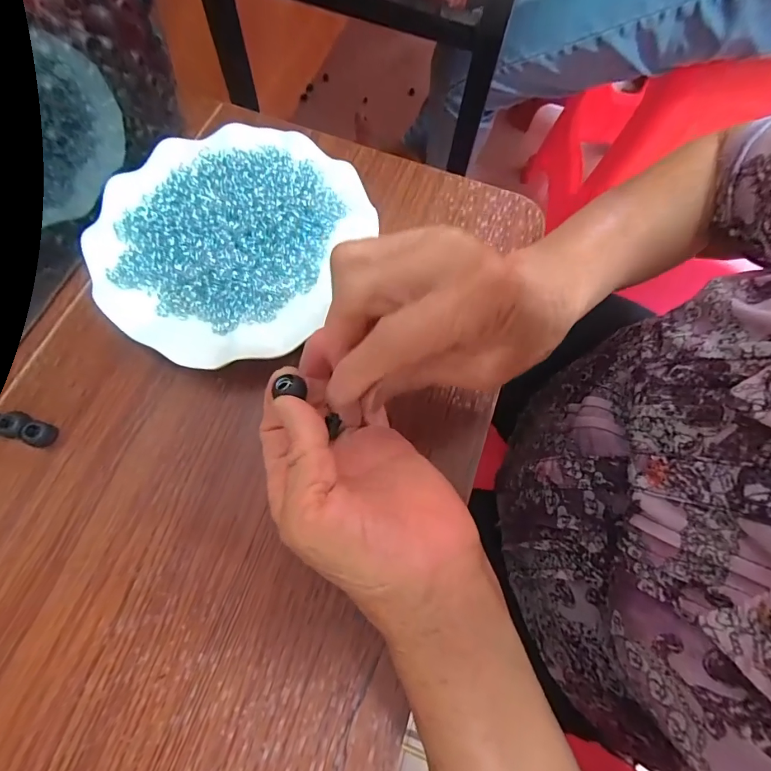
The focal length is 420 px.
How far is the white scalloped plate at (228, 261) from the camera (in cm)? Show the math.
Edge pixels: (83, 233), (378, 233)
True size ≈ 20.3 cm
Apparent size = 378 - 83 = 295 px
Distance from the camera = focal length × true size / apparent size = 420 × 20.3 / 295 = 28.9 cm
